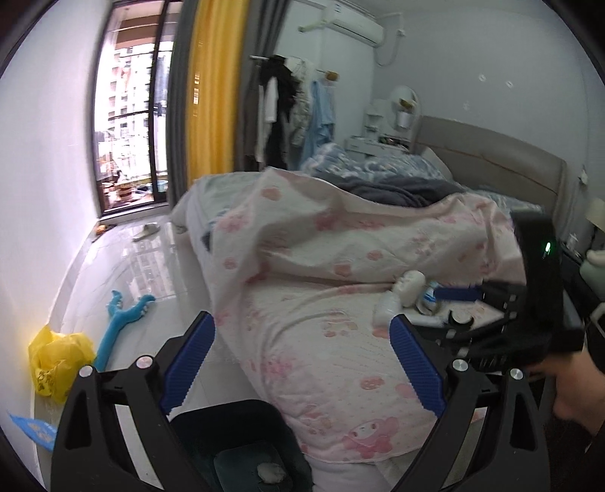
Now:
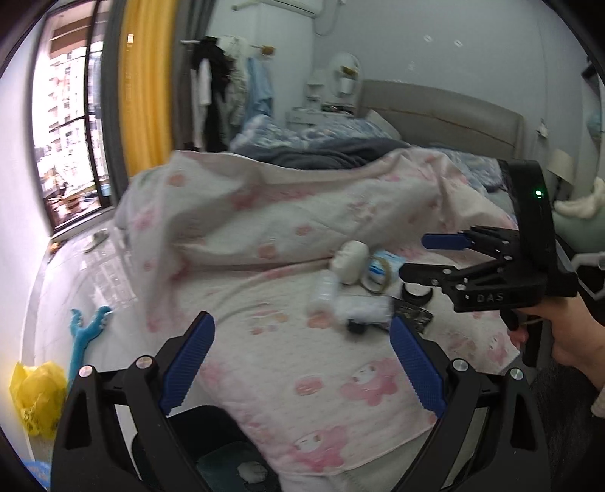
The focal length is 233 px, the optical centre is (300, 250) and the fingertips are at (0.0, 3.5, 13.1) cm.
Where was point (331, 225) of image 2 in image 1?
[397, 254]
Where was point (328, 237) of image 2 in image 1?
[394, 265]
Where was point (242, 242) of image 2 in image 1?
[322, 258]
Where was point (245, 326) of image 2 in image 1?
[320, 329]
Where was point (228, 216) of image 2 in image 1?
[312, 234]
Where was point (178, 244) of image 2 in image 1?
[264, 250]
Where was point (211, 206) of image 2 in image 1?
[299, 222]
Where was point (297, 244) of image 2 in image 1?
[368, 267]
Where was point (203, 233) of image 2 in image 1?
[288, 244]
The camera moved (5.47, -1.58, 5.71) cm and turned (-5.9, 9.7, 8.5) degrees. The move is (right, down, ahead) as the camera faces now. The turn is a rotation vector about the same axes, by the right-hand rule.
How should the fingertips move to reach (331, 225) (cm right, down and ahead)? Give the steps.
Same point in image 1: (397, 254)
Lens distortion: too large to triangulate
Estimated depth ~ 36.2 cm
Right of the camera = (x - centre x) * depth / focal length = (331 - 300) * 36.2 / 233 = 4.8 cm
Down from the camera = (y - centre y) * depth / focal length = (225 - 250) * 36.2 / 233 = -3.9 cm
From the fingertips = (right, down, depth) - fingertips = (4.8, -3.9, 36.2) - (0.0, 3.5, 13.1) = (4.8, -7.4, 23.1) cm
Between the fingers? no
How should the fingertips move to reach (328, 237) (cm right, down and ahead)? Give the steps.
Same point in image 1: (394, 265)
Lens distortion: too large to triangulate
Estimated depth ~ 36.0 cm
Right of the camera = (x - centre x) * depth / focal length = (328 - 300) * 36.0 / 233 = 4.3 cm
Down from the camera = (y - centre y) * depth / focal length = (237 - 250) * 36.0 / 233 = -2.0 cm
From the fingertips = (right, down, depth) - fingertips = (4.3, -2.0, 36.0) - (0.0, 3.5, 13.1) = (4.3, -5.5, 22.9) cm
Between the fingers? no
